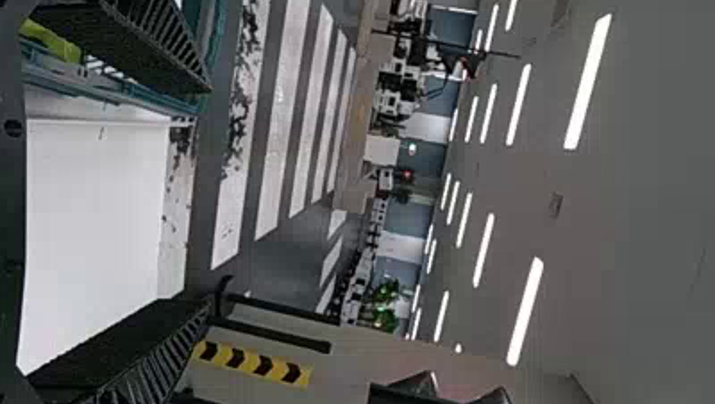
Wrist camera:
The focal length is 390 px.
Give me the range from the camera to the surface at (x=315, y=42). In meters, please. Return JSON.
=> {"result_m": 3.856}
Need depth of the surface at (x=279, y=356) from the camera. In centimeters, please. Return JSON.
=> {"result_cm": 259.4}
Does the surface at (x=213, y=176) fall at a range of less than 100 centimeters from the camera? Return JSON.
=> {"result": false}
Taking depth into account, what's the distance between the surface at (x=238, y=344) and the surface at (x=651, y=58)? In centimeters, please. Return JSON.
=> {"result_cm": 356.3}
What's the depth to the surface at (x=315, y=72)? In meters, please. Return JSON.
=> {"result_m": 4.081}
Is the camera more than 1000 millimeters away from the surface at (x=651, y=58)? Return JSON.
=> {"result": true}
